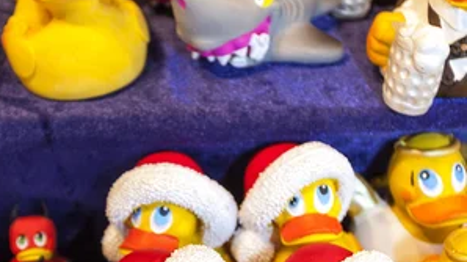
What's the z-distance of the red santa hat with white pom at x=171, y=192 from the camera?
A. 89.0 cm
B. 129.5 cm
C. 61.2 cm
C

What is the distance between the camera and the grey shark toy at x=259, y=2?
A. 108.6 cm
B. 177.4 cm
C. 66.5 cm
C

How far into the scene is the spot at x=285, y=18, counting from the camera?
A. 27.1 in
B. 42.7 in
A

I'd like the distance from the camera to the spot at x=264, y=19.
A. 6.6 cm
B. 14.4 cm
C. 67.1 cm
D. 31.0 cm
C

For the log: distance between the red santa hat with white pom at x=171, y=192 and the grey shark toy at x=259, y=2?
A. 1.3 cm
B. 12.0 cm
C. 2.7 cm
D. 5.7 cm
B

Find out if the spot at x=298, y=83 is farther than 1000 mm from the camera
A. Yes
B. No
B

